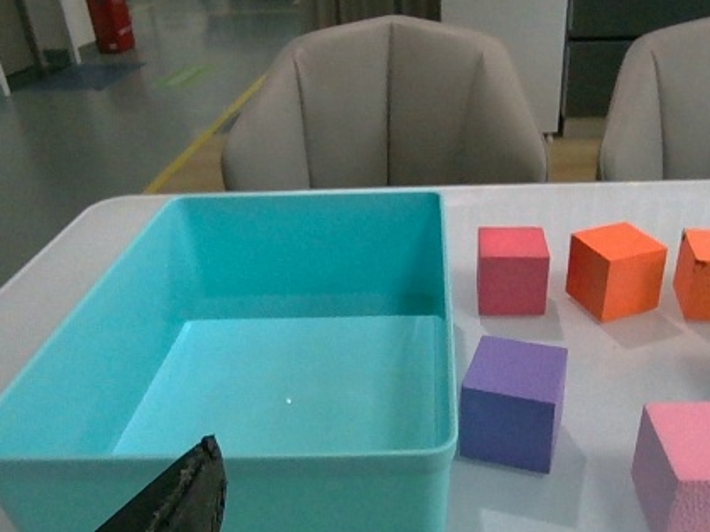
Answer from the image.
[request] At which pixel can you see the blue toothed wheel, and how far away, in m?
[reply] Not in the image
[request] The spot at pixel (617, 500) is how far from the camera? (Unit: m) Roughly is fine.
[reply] 0.39
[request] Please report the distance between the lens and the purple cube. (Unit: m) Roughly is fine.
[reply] 0.40
